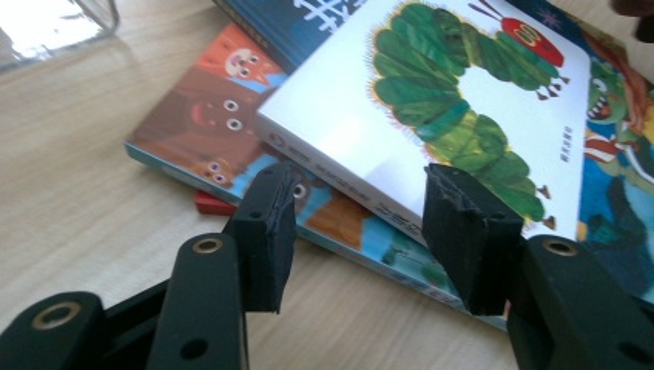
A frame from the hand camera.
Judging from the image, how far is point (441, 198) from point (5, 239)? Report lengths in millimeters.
149 mm

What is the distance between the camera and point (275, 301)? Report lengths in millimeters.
77 mm

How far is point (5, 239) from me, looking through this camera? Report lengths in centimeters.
11.9 cm

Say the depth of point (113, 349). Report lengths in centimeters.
5.8 cm

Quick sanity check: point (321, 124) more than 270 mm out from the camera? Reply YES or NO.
NO

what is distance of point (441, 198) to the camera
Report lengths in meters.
0.087 m

